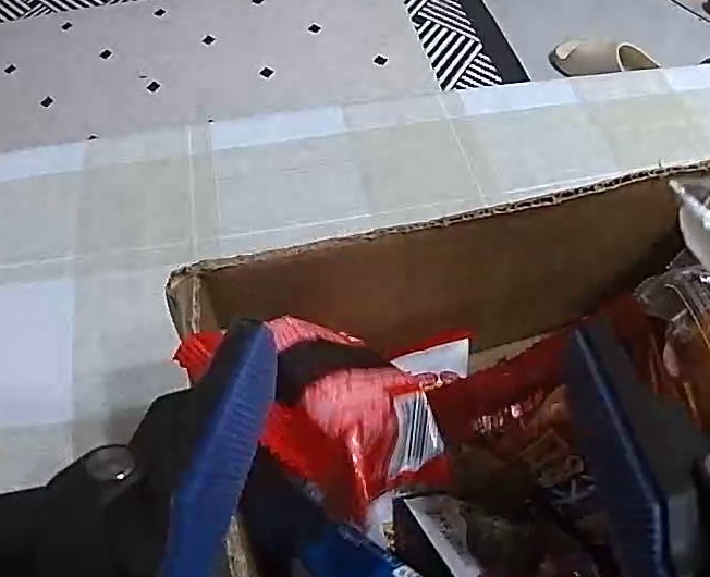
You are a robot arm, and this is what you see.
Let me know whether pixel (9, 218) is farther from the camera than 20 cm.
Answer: yes
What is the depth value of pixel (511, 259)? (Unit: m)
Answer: About 0.247 m from the camera.
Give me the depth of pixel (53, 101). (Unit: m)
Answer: That's 1.211 m.
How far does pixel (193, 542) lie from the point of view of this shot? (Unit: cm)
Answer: Approximately 7.9 cm.
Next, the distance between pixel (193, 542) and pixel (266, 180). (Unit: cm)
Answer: Around 32.3 cm.
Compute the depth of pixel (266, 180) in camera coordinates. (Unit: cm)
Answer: Maybe 38.6 cm.
